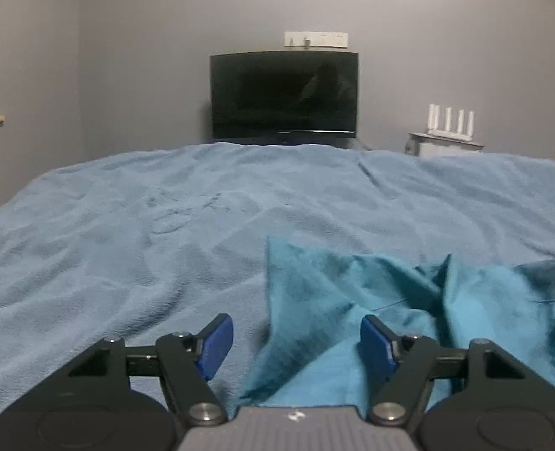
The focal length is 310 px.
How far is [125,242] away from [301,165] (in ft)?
1.438

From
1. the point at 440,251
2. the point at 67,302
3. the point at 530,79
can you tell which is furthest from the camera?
the point at 530,79

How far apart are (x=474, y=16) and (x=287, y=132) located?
1.332 metres

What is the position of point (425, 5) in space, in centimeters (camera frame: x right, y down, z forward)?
(78.8, -124.0, 126.2)

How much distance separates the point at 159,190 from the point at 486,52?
6.061 feet

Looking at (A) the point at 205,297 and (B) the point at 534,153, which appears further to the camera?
(B) the point at 534,153

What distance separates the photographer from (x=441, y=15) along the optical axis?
1264 mm

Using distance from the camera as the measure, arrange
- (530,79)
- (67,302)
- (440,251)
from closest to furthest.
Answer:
(67,302)
(440,251)
(530,79)

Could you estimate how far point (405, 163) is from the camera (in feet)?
2.371

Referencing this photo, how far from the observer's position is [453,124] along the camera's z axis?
4.820 ft

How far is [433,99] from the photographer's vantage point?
1447mm

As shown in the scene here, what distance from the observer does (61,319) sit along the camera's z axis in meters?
0.207

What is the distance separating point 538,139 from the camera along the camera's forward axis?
54.01 inches

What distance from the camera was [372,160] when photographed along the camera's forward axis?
2.384 feet

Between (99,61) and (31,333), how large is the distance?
200.4 centimetres

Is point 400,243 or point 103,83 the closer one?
point 400,243

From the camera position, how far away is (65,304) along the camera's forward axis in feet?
0.729

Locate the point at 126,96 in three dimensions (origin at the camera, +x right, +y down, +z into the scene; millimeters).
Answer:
(-910, -786, 1609)

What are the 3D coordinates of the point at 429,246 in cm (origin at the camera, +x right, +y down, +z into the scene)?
(19.2, 2.4, 36.2)

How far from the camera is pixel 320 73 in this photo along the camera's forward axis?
1.419 metres

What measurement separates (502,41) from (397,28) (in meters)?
0.670

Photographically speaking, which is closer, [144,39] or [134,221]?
[134,221]

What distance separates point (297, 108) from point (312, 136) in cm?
16.3
